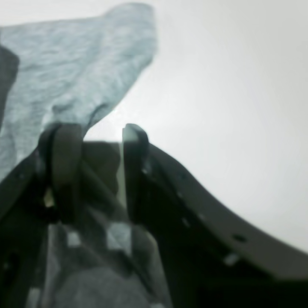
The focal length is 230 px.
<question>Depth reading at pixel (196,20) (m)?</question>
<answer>Roughly 0.131 m.</answer>
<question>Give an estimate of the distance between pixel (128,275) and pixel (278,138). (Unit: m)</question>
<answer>Roughly 0.110 m.</answer>
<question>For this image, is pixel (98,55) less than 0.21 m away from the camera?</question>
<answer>Yes.</answer>
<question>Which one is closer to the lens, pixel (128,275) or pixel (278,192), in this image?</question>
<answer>Pixel (128,275).</answer>
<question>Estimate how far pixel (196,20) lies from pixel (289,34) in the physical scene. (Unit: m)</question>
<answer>Roughly 0.052 m.</answer>
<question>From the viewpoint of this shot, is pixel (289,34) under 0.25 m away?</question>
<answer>Yes.</answer>
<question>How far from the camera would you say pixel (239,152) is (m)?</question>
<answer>Roughly 0.139 m.</answer>
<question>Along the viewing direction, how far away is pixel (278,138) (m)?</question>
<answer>Roughly 0.143 m.</answer>
